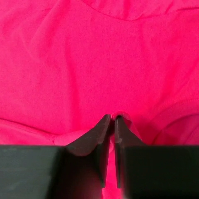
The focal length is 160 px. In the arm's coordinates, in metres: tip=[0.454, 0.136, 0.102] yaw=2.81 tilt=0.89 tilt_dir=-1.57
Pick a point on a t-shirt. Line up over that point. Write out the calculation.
T-shirt: pixel (111, 54)
Where the gripper would land: (138, 110)
Gap right in the picture ≈ -0.041 m
Gap up in the picture ≈ 0.080 m
Picture right, in the arm's axes = (cos(yaw), sin(yaw)) = (cos(2.81), sin(2.81)) = (-0.946, 0.326)
Picture up, in the arm's axes = (-sin(yaw), cos(yaw)) = (-0.326, -0.946)
Move = gap right × picture right + gap up × picture up = -0.041 × (-0.946, 0.326) + 0.080 × (-0.326, -0.946) = (0.013, -0.089) m
New position = tip + move = (0.454, 0.136) + (0.013, -0.089) = (0.467, 0.047) m
Length of the move = √(0.013² + (-0.089)²) = 0.090 m
Lined up before the move (within 0.02 m)? 0.090 ≥ 0.02, so no
